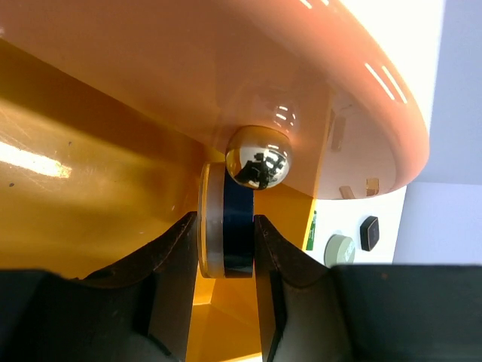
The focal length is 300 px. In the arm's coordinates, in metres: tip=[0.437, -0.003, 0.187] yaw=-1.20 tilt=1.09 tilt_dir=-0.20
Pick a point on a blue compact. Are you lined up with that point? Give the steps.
Blue compact: pixel (237, 226)
Going straight down, the gripper lands at: (158, 208)
Error right in the image ≈ -0.007 m (measured parallel to the ground, though from here the point appears right of the landing spot)
Error up in the image ≈ -0.001 m
Image right, in the arm's axes = (cos(yaw), sin(yaw)) = (cos(-1.20), sin(-1.20)) = (0.362, -0.932)
Image up, in the arm's axes = (-sin(yaw), cos(yaw)) = (0.932, 0.362)
Move = error right × image right + error up × image up = -0.007 × (0.362, -0.932) + (-0.001) × (0.932, 0.362) = (-0.003, 0.006) m
Goal = tip + move = (0.437, -0.003) + (-0.003, 0.006) = (0.434, 0.003) m
Distance to move = √((-0.003)² + 0.006²) = 0.007 m
Lined up (within 0.02 m)? 0.007 < 0.02, so yes
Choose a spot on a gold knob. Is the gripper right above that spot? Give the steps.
Gold knob: pixel (258, 157)
Going straight down, the gripper lands at: (158, 208)
Error right in the image ≈ -0.032 m (measured parallel to the ground, though from here the point appears right of the landing spot)
Error up in the image ≈ 0.028 m
Image right, in the arm's axes = (cos(yaw), sin(yaw)) = (cos(-1.20), sin(-1.20)) = (0.362, -0.932)
Image up, in the arm's axes = (-sin(yaw), cos(yaw)) = (0.932, 0.362)
Move = error right × image right + error up × image up = -0.032 × (0.362, -0.932) + 0.028 × (0.932, 0.362) = (0.015, 0.040) m
Goal = tip + move = (0.437, -0.003) + (0.015, 0.040) = (0.452, 0.037) m
Distance to move = √(0.015² + 0.040²) = 0.043 m
Lined up (within 0.02 m)? 0.043 ≥ 0.02, so no
